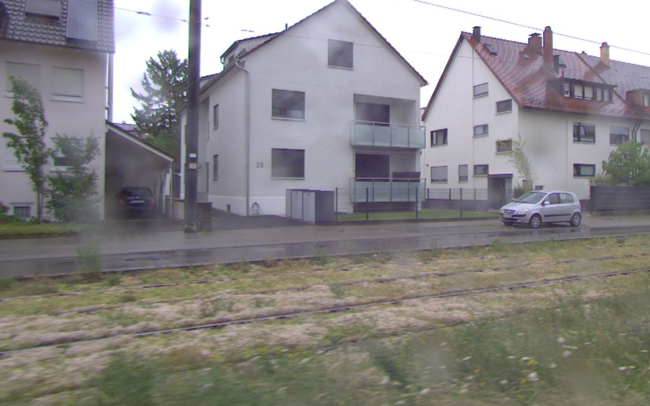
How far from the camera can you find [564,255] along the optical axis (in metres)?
11.0

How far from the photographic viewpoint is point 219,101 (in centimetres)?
2928

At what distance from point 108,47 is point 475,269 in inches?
706

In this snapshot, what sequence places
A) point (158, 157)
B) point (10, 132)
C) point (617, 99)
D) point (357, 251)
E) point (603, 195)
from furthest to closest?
point (617, 99) → point (603, 195) → point (158, 157) → point (10, 132) → point (357, 251)

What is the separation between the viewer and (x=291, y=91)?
2583cm

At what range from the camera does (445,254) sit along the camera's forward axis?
1167 centimetres

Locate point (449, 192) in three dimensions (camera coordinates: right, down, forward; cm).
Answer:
(930, -76, 3762)

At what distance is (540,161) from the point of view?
31968mm

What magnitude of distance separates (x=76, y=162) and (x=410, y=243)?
47.9 feet

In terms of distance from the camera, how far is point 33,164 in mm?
17973

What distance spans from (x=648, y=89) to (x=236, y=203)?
3265cm

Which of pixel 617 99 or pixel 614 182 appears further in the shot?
pixel 617 99

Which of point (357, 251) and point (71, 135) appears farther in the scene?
point (71, 135)

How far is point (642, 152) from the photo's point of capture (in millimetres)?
29225

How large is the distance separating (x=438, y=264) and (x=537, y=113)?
2557cm

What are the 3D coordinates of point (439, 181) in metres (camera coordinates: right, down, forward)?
(8.85, -1.55, 38.83)

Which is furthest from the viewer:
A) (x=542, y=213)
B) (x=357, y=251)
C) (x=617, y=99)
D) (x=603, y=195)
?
(x=617, y=99)

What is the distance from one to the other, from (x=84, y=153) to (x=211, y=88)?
11.4 m

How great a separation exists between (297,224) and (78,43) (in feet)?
35.6

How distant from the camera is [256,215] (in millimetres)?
25084

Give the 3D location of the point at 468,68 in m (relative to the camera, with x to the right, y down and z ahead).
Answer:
(10.18, -9.18, 35.21)

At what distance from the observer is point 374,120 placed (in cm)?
2919

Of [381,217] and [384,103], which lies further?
[384,103]
